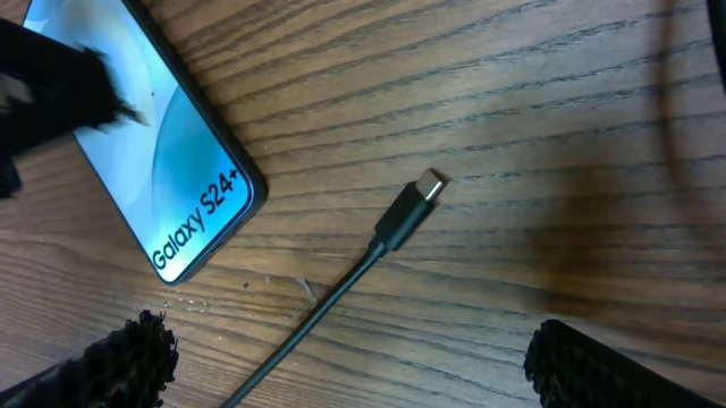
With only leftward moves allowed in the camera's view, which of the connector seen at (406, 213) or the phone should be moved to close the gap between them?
The connector.

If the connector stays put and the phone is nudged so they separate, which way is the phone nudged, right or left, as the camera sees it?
Left.

